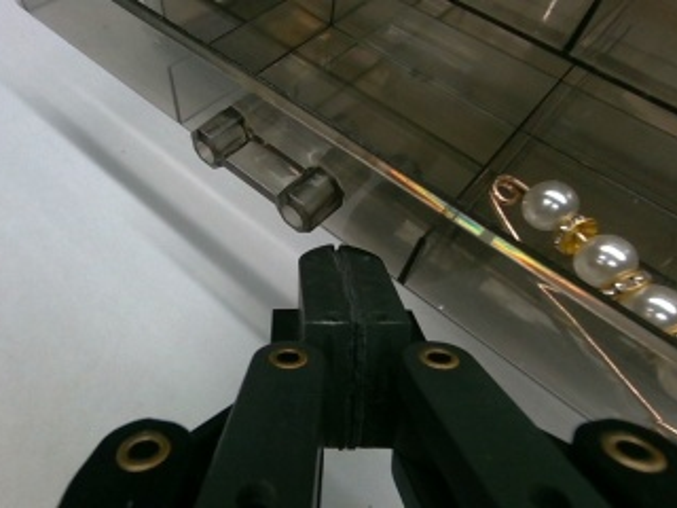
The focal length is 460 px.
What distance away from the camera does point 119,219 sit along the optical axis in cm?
14.8

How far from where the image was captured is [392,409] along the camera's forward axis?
0.079 m

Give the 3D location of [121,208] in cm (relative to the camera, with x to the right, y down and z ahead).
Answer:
(-7.4, -1.5, 15.0)

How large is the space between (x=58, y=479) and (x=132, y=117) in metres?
0.127

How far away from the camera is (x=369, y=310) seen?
80 mm

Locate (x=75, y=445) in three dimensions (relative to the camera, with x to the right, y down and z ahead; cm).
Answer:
(-6.7, 4.9, 11.1)

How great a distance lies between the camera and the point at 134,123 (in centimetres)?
17.0

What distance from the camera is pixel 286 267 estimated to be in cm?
14.6

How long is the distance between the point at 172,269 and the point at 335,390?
0.083m

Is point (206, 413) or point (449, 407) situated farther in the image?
point (206, 413)

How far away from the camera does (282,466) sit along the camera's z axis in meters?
0.050

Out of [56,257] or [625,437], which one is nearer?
[625,437]

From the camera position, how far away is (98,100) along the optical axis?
0.573 ft

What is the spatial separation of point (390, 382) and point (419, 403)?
15 millimetres

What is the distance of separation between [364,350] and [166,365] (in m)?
0.073

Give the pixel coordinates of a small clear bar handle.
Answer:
(265, 166)

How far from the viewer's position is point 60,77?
0.179 metres

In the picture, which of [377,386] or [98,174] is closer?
[377,386]
